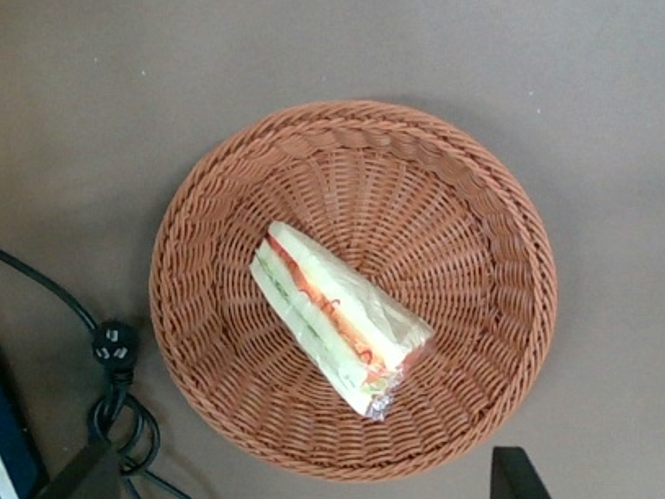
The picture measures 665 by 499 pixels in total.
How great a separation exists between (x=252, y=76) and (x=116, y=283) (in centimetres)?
20.3

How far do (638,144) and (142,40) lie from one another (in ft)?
1.233

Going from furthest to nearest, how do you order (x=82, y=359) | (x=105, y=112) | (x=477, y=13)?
(x=82, y=359)
(x=105, y=112)
(x=477, y=13)

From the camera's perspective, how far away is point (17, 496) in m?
0.475

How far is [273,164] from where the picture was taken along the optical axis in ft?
1.531

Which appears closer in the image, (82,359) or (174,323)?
(174,323)

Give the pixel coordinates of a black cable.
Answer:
(131, 408)

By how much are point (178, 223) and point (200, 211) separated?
0.058 feet

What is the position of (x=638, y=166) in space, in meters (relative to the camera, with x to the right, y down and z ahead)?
(0.232, -0.063, 0.471)

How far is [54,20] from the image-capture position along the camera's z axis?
1.544 feet

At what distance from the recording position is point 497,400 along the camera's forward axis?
472 millimetres

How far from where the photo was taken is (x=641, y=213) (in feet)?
1.576

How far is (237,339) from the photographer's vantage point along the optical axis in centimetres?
51.9

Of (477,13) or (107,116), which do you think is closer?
(477,13)

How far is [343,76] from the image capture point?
0.467 m

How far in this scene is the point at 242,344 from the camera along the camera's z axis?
0.520m

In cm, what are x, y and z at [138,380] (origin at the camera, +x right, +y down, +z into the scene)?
(-16.7, 11.3, 55.2)

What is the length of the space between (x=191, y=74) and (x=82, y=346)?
9.76 inches
